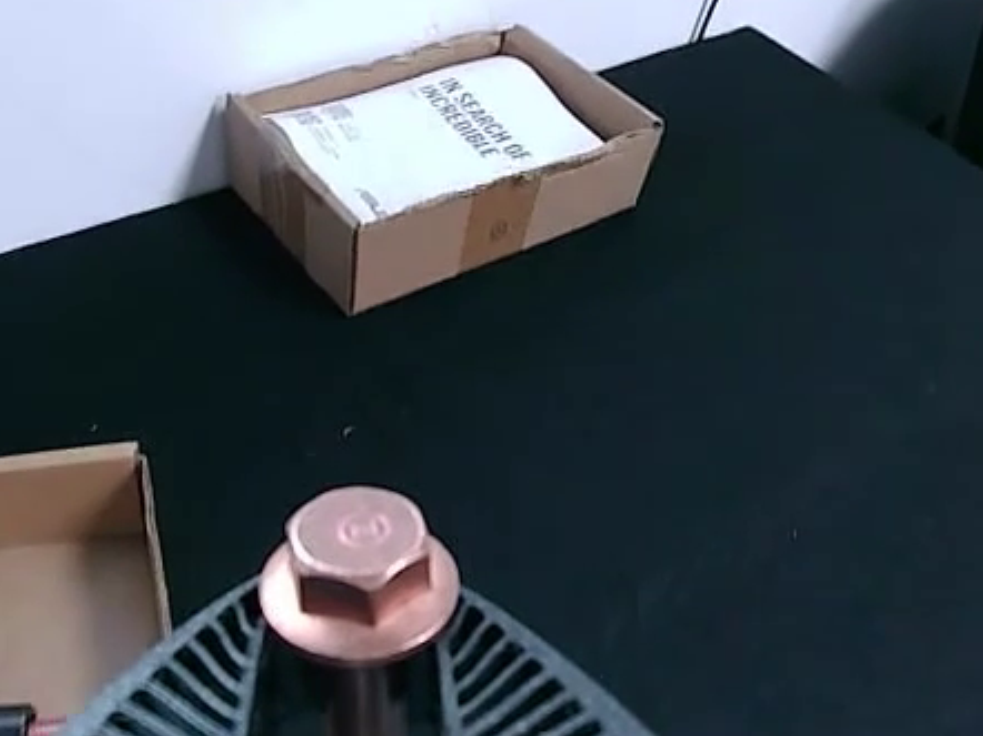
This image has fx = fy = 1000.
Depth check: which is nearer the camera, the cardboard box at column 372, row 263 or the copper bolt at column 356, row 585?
the copper bolt
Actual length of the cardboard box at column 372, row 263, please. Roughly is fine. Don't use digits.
twenty-two centimetres
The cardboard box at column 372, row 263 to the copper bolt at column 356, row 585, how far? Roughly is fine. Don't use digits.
thirty-nine centimetres
